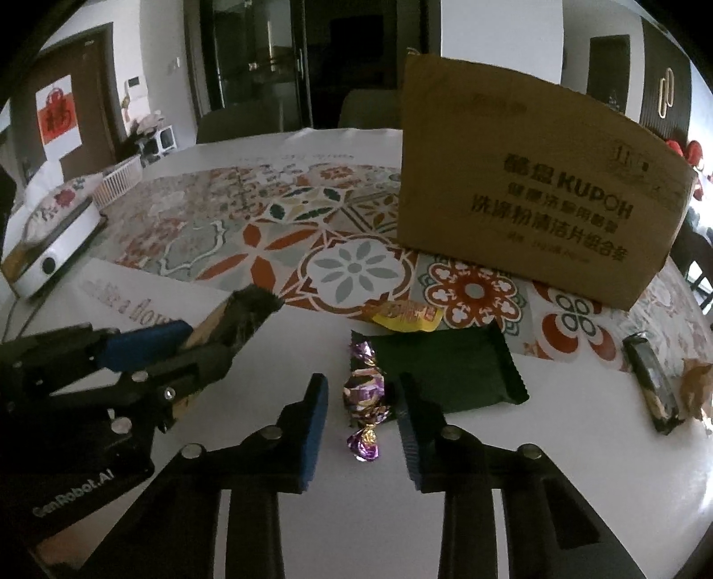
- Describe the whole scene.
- A table with a white and colorful floral-tile patterned covering holds several wrapped items and a large brown cardboard box with Chinese text on it. Black gripper jaws reach in from the bottom around a shiny twist-wrapped piece, and another black gripper on the left holds a packet. Behind the table are chairs, dark glass doors and a door with a red and white decoration.
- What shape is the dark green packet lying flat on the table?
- Roughly rectangular
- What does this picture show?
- Two black grippers are handling small wrapped items on a patterned table, with a cardboard box standing nearby in an indoor room.
- Quick sanity check: the purple-wrapped candy @ (363, 392) more than 6.3 cm out from the camera? Format: JSON
- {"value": true}
- Point (182, 253) — depth (centimeters)? Format: JSON
- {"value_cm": 23.8}
